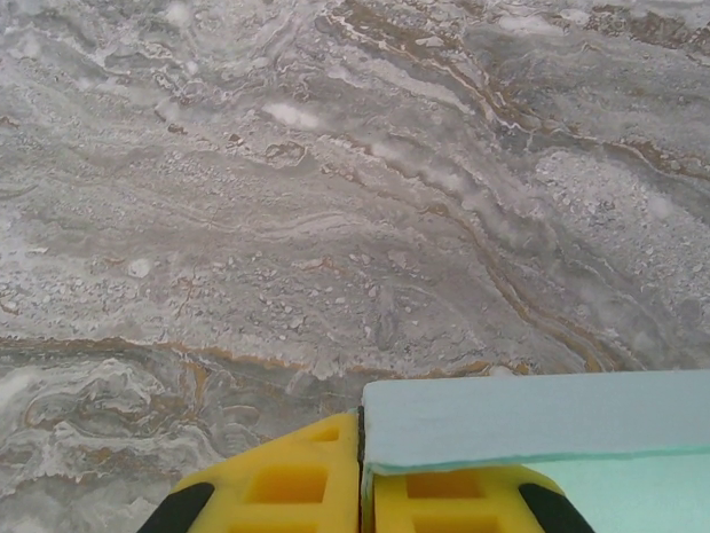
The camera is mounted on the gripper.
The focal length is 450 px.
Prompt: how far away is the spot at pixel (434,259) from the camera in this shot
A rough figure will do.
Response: 9 inches.

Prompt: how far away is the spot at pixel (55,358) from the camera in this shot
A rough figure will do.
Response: 8 inches.

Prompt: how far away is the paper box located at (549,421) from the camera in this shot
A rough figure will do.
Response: 3 inches.

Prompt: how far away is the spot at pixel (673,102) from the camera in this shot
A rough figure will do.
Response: 10 inches.

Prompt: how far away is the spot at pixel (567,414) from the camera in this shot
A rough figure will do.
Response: 3 inches.

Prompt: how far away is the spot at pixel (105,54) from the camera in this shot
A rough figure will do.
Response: 11 inches.

